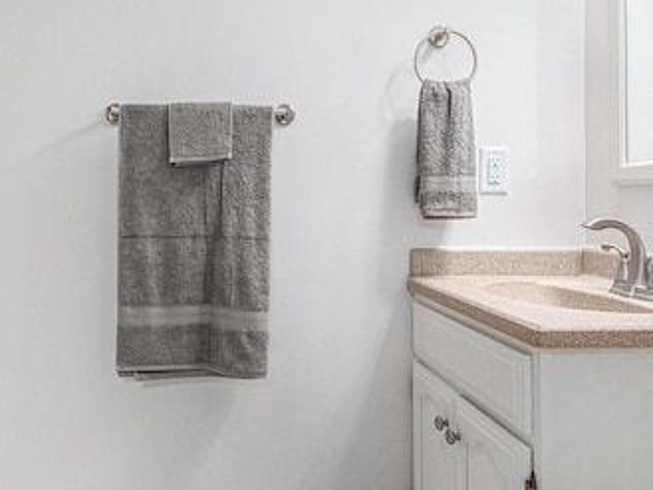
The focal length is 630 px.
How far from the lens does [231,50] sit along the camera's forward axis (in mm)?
1695

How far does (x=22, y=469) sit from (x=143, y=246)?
72 centimetres

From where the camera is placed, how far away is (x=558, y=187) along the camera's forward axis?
1898 millimetres

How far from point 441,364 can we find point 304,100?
2.55 feet

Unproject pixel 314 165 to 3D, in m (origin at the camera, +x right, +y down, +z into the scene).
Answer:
(-0.04, -0.23, 1.76)

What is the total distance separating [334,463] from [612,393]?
882 mm

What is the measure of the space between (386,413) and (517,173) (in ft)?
2.53

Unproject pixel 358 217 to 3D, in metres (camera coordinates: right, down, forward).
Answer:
(0.08, -0.08, 1.79)

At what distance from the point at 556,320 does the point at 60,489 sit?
1.36 metres

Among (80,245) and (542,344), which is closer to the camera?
(542,344)

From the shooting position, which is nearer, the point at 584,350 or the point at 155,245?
the point at 584,350

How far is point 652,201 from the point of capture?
165cm

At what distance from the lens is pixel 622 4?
1711 mm

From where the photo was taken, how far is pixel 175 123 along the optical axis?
1605mm

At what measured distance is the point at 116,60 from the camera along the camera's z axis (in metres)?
1.64

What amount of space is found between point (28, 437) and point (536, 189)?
1.59m

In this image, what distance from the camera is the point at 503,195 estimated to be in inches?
73.7

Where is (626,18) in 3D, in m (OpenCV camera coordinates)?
(0.75, -0.58, 1.71)

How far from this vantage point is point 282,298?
1.77m

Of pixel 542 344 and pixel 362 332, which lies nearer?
pixel 542 344

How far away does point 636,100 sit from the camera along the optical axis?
1691 mm
